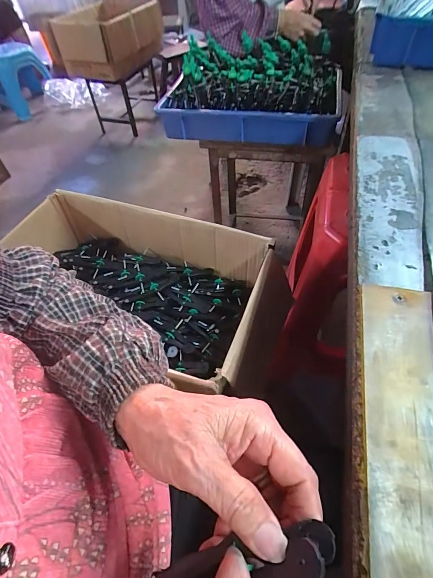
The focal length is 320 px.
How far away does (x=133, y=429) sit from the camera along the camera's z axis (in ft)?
0.607

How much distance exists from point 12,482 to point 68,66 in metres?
2.475

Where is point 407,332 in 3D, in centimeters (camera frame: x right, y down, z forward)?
(15.3, 3.5, 25.5)

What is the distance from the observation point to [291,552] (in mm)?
149

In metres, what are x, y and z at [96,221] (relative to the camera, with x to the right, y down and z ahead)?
(-0.251, -0.140, 0.665)

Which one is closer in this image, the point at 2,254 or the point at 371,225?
the point at 2,254

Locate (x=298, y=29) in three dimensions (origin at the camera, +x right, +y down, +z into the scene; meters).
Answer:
(0.266, -0.834, 1.027)

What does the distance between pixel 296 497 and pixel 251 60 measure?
3.239 ft

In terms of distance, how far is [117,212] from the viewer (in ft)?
2.049

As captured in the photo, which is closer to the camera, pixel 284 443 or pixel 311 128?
pixel 284 443

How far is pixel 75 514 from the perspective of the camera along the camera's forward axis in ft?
0.698

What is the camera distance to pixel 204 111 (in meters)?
0.760

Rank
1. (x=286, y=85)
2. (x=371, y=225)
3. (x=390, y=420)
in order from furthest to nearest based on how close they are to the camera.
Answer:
(x=286, y=85) > (x=371, y=225) > (x=390, y=420)

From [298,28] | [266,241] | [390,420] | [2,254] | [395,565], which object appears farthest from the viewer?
[298,28]

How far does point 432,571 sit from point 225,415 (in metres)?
0.135

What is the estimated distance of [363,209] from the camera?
35.3 centimetres

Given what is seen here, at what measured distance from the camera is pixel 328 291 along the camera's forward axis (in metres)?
0.626

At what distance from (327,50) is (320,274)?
56.1 centimetres

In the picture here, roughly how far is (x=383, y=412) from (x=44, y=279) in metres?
0.297

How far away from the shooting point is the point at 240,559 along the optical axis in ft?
0.499

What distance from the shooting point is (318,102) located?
67.3 centimetres

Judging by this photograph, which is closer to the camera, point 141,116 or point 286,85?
point 286,85

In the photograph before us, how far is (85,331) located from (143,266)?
382 millimetres
